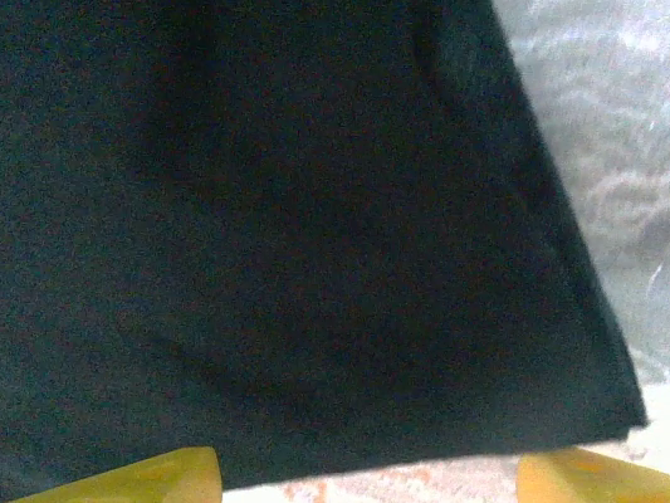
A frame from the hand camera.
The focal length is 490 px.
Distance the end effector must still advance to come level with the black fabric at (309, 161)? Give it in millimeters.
14 millimeters
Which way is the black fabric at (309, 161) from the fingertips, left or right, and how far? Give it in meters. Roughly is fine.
left: 0.01 meters
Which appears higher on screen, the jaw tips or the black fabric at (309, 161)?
the black fabric at (309, 161)
